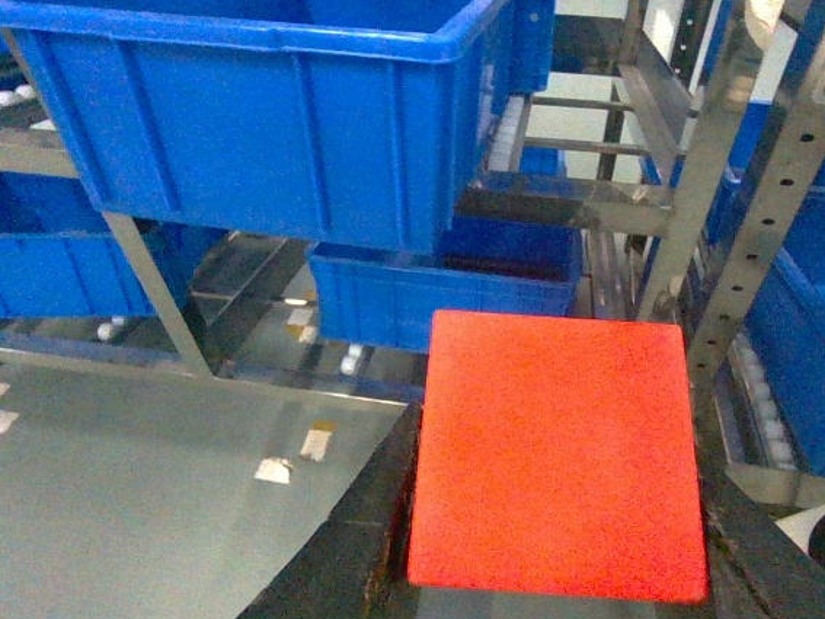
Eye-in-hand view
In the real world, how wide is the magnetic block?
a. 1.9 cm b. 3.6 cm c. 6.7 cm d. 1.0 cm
b
